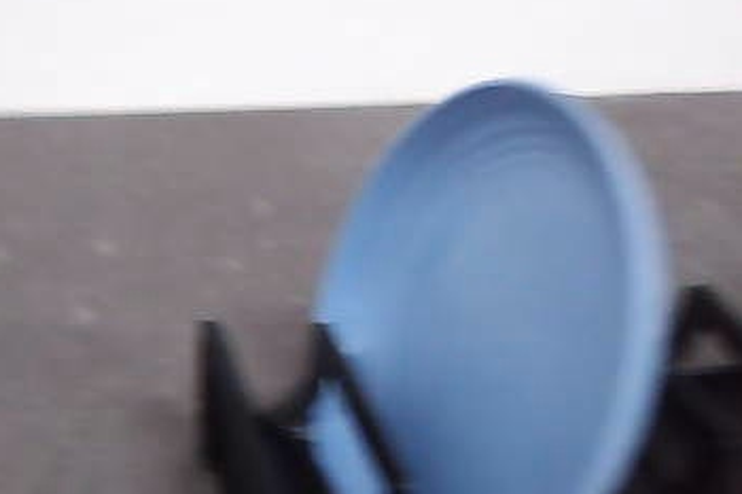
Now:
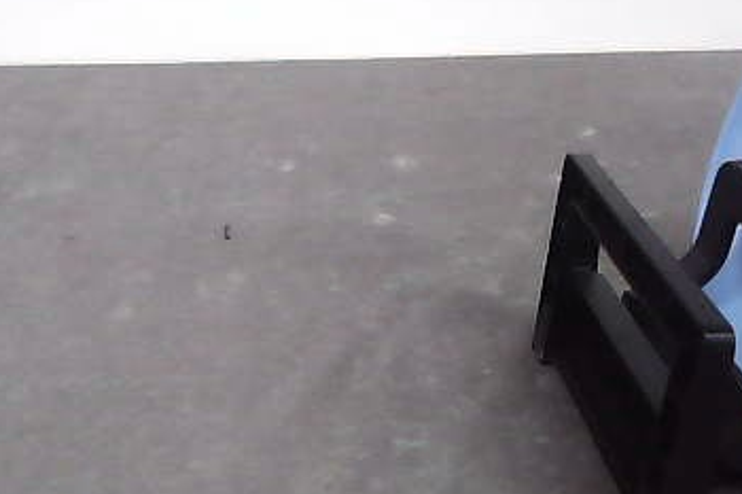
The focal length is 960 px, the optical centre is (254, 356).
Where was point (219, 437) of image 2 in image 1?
out of view
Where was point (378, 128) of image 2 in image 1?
[85, 204]
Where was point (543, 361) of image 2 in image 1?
[206, 467]
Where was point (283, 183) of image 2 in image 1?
out of view
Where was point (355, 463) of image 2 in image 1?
out of view
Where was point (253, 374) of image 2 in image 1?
out of view
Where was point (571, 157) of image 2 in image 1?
[208, 325]
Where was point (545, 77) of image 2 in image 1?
[235, 139]
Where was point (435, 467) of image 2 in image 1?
out of view
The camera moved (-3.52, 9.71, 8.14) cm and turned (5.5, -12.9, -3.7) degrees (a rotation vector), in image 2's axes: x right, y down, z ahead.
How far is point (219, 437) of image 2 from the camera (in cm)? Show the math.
In image 1: out of view, so can't triangulate
Depth ≈ 33.4 cm
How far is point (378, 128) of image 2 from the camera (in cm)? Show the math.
In image 1: (85, 204)
Lens distortion: small
Without the rotation = (85, 204) rotated by (-5.5, 12.9, 3.7) degrees = (310, 296)
Disparity in y = 296 - 128 = 168 px
Pixels from centre = 296 - 356 = -60 px
Depth = (focal length * move down - pixels from centre * move ahead) / disparity = (960 * 9.71 - (-60) * 8.14) / 168 = (9321.6 - (-488.4)) / 168 = 9810 / 168 = 58.4 cm
